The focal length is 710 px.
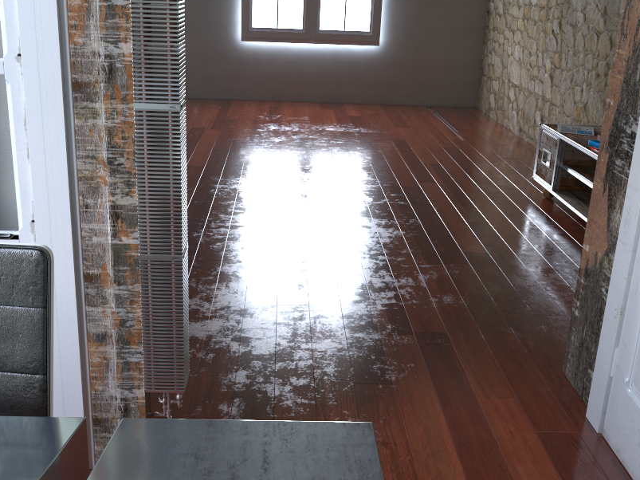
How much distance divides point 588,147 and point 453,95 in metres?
4.28

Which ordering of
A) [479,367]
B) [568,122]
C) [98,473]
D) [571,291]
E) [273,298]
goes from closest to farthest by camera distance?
1. [98,473]
2. [479,367]
3. [273,298]
4. [571,291]
5. [568,122]

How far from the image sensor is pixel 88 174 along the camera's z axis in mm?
1776

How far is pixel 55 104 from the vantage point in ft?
5.60

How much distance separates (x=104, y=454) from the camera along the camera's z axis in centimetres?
115

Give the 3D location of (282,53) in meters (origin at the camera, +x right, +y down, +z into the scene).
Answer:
(-0.43, -2.17, 8.06)

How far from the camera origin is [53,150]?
175 centimetres

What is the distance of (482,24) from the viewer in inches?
317

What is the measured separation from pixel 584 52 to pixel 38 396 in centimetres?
515

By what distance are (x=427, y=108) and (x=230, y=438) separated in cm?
732

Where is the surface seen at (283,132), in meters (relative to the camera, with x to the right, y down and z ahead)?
(-0.34, -1.01, 6.58)

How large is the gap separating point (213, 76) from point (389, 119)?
2.19 m

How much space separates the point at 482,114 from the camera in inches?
312

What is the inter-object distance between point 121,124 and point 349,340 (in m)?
1.49

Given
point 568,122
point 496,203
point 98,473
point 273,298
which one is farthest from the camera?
point 568,122

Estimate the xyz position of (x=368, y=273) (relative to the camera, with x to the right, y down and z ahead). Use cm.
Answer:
(24, 17, 355)

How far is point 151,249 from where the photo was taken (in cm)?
183

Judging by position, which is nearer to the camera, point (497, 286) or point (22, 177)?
point (22, 177)

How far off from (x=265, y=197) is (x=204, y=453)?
3565mm

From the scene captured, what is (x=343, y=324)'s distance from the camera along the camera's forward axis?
303 cm

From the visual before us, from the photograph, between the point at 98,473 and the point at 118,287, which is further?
the point at 118,287

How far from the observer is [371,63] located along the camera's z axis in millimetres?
8152

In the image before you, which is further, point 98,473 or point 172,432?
point 172,432
